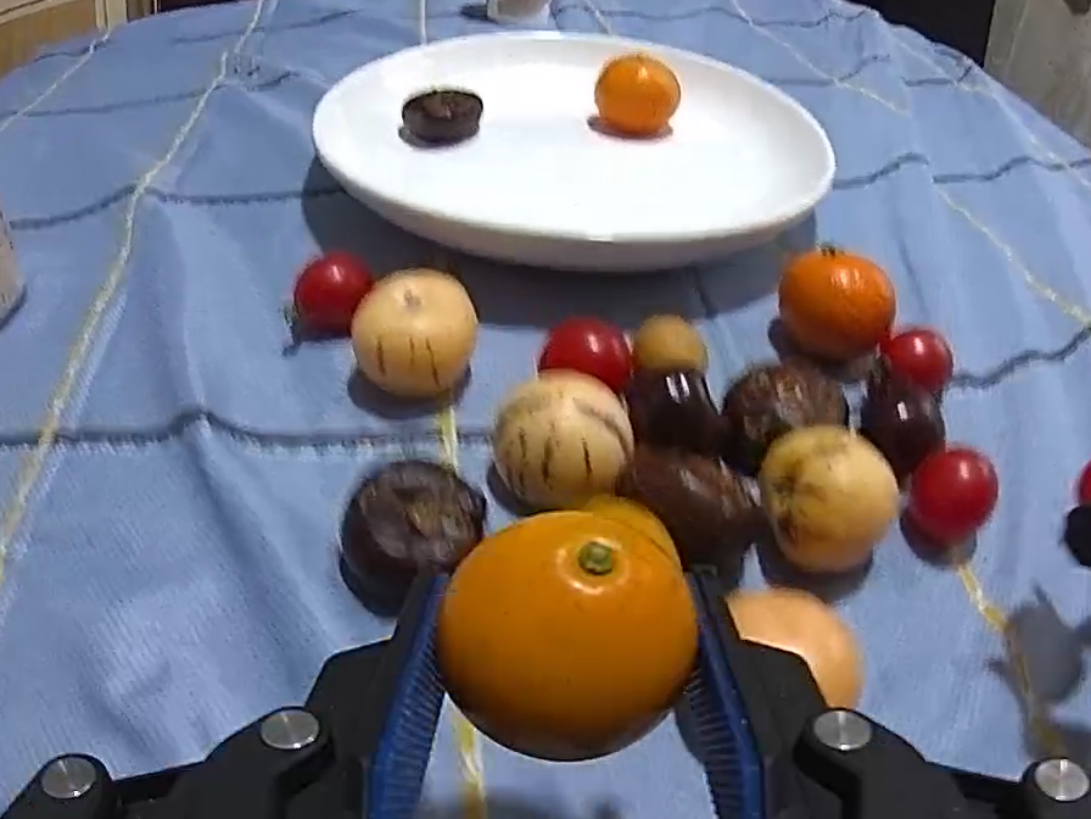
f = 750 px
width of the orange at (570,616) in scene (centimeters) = 3
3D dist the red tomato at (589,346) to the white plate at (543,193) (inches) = 5
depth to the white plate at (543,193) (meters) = 0.34
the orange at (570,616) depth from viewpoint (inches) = 4
